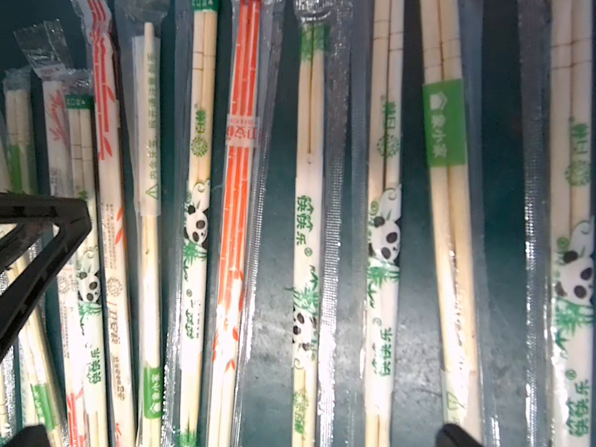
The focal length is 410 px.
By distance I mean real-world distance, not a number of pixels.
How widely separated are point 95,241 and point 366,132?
0.140 metres

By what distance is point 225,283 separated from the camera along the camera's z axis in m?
0.183

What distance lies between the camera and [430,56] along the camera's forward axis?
15.2cm

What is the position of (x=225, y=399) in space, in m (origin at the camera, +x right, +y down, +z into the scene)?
(-0.036, 0.078, 0.195)

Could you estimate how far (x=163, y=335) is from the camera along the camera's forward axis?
20.2cm

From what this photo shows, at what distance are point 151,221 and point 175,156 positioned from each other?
0.101ft

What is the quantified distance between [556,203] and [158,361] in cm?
17.6

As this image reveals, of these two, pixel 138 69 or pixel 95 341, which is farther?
pixel 95 341

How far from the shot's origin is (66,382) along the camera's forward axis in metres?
0.219

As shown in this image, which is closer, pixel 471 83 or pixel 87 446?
pixel 471 83

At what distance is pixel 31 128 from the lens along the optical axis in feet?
0.652

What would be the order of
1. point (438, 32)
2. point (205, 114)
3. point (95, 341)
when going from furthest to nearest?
point (95, 341) > point (205, 114) > point (438, 32)

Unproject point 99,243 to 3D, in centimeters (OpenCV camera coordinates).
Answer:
(-10.5, 1.0, 20.3)

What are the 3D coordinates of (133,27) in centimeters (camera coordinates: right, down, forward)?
(-7.3, -8.1, 17.4)

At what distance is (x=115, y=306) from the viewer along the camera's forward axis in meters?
0.200

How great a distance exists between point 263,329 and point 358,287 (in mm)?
46

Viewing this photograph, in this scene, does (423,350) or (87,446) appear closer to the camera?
(423,350)

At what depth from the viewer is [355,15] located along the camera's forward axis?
0.155 m

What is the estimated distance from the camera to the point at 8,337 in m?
0.145

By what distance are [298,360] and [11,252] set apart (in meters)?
0.131

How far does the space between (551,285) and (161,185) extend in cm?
15.6

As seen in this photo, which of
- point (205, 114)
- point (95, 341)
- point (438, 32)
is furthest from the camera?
point (95, 341)

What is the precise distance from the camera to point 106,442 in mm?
223
